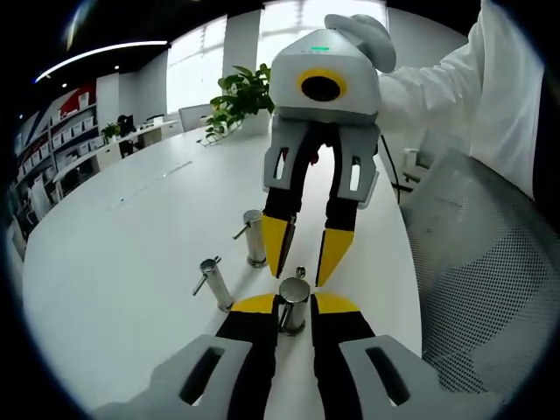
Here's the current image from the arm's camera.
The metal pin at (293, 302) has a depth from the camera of 104 millimetres.
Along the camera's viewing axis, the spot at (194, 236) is 237 millimetres out.
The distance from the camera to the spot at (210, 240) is 234 millimetres.
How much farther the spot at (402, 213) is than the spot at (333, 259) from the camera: 192 millimetres.
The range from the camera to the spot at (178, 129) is 2576 millimetres.
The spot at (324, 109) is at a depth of 111 millimetres.
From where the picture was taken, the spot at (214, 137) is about 759 millimetres away.
